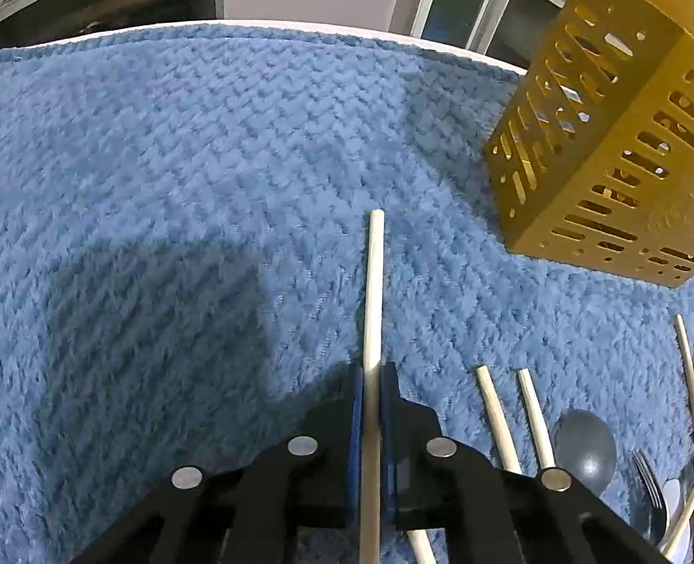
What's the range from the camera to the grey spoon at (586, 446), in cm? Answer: 11.7 cm
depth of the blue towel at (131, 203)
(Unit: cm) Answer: 14.2 cm
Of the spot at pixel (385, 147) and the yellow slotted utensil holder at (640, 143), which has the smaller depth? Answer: The yellow slotted utensil holder at (640, 143)
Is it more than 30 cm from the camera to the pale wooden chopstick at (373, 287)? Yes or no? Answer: No
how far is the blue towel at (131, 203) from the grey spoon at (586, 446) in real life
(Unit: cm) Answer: 22.0 cm
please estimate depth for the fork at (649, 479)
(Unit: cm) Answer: 11.2 cm
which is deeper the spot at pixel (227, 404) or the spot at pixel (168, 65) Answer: The spot at pixel (168, 65)
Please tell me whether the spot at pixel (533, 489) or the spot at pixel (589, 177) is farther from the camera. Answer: The spot at pixel (589, 177)
